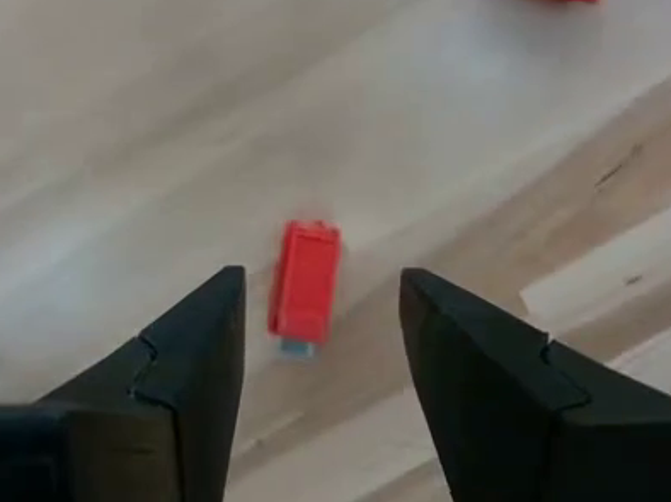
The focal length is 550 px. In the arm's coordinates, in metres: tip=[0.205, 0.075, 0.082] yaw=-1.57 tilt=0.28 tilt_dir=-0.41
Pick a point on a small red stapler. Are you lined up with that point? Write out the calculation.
Small red stapler: pixel (303, 285)
Where the gripper would land: (274, 238)
Gap right in the image ≈ 0.008 m
Gap up in the image ≈ -0.013 m
Image right, in the arm's axes = (cos(yaw), sin(yaw)) = (cos(-1.57), sin(-1.57)) = (0.001, -1.000)
Image up, in the arm's axes = (-sin(yaw), cos(yaw)) = (1.000, 0.001)
Move = gap right × image right + gap up × image up = 0.008 × (0.001, -1.000) + (-0.013) × (1.000, 0.001) = (-0.013, -0.008) m
Goal = tip + move = (0.205, 0.075) + (-0.013, -0.008) = (0.192, 0.067) m
Distance to move = √((-0.013)² + (-0.008)²) = 0.015 m
Lined up (within 0.02 m)? 0.015 < 0.02, so yes
